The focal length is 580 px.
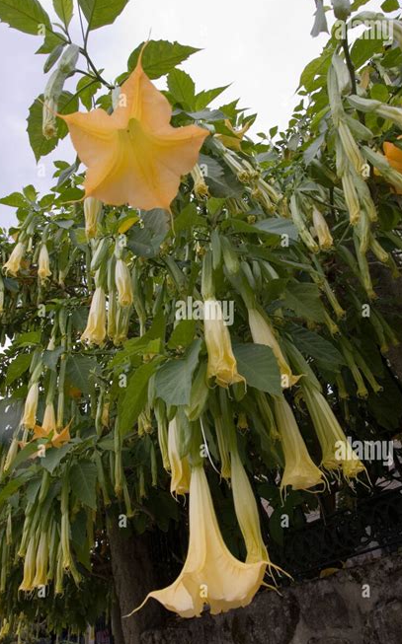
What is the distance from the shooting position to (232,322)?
1.07 meters

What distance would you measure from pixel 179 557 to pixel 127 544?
0.27 metres

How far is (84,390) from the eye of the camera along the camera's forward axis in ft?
6.00

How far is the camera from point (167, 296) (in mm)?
1352

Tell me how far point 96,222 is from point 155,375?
0.35m

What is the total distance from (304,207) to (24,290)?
1.64 meters

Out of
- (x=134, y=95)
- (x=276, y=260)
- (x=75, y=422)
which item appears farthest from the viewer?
(x=75, y=422)

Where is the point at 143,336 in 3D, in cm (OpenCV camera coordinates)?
(-11, 3, 112)

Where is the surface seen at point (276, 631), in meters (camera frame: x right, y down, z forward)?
(0.30, 1.24, 2.28)

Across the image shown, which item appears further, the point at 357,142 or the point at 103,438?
the point at 103,438

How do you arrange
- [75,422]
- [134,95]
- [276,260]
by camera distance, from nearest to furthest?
[134,95]
[276,260]
[75,422]

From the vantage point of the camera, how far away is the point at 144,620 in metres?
2.89

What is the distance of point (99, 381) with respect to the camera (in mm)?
1923

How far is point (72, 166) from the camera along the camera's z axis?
1302 mm

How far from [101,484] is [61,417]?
0.86 feet

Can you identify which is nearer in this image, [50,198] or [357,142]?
[357,142]

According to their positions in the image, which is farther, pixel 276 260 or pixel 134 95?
pixel 276 260

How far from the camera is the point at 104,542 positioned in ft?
11.2

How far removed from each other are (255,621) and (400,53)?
215 cm

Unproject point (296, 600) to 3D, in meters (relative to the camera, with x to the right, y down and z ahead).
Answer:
(0.38, 1.09, 2.24)

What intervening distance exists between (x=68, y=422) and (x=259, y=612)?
3.80ft

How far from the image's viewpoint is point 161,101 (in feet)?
2.94

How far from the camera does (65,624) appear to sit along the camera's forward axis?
13.8ft
